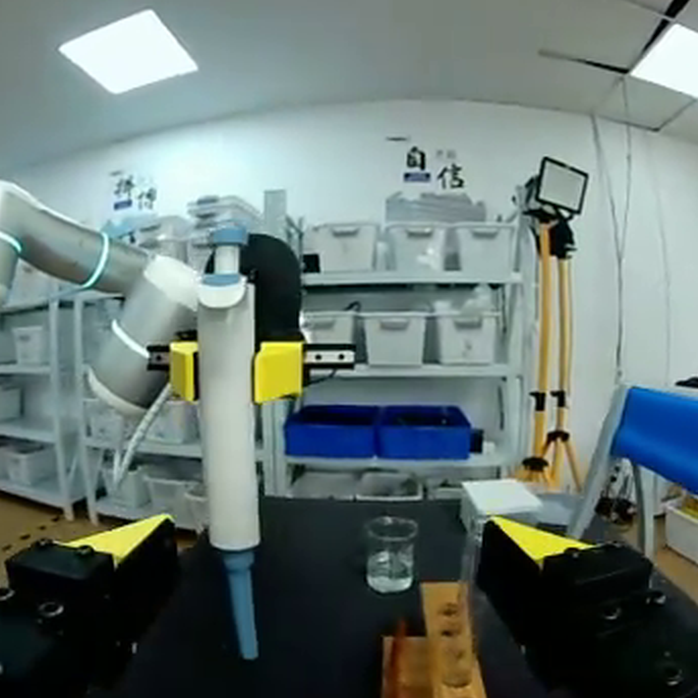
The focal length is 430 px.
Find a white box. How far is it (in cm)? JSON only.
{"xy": [393, 334], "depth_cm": 182.9}
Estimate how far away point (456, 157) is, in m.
2.31
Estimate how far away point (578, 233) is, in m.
2.23
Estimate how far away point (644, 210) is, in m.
2.16
